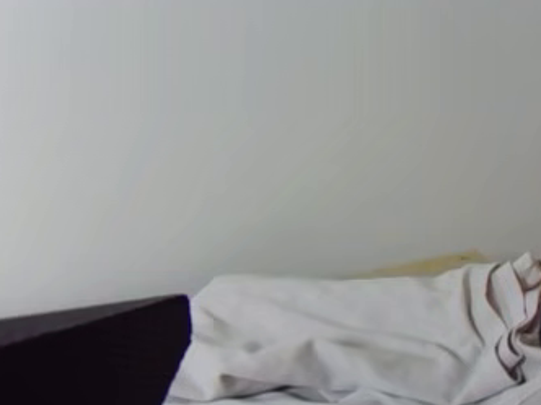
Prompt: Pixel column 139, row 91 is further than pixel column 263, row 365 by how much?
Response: 0.229 m

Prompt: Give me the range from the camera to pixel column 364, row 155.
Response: 0.593 m

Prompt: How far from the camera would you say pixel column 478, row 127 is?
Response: 0.597 m

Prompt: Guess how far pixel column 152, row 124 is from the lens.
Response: 0.572 m

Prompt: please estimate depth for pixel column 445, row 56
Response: 0.578 m

